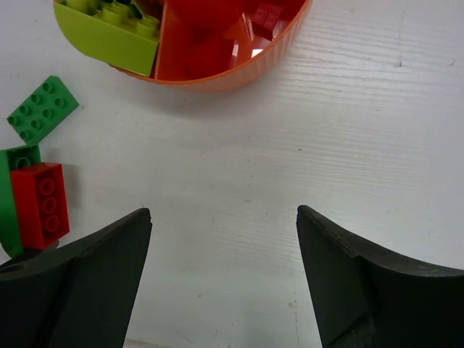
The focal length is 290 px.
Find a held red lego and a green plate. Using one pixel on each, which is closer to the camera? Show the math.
Held red lego: at (40, 203), depth ≈ 22.2 cm
Green plate: at (41, 109), depth ≈ 25.4 cm
Depths: 22.2 < 25.4
Closer: held red lego
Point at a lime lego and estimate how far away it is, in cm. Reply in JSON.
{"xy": [109, 35], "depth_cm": 13.7}
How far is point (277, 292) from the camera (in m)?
0.270
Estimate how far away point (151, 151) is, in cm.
25.8
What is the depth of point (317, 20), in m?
0.220
